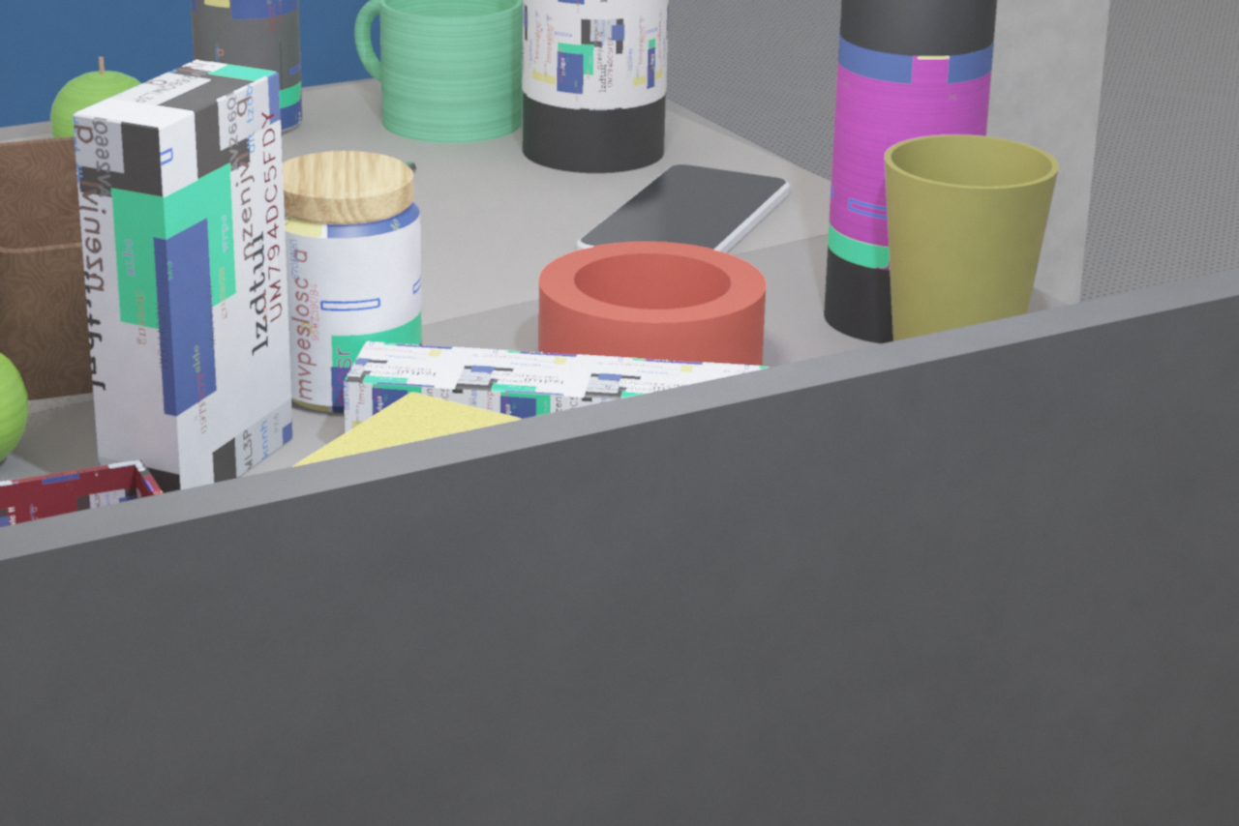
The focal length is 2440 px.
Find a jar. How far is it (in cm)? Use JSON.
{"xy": [347, 266], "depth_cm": 110.8}
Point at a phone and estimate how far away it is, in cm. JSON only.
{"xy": [691, 209], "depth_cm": 139.2}
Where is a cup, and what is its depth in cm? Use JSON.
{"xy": [964, 229], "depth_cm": 112.4}
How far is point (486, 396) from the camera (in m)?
1.08
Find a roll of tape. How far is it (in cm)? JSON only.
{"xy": [652, 287], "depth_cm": 121.8}
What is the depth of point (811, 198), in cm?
143.9
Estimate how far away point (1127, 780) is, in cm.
96.0
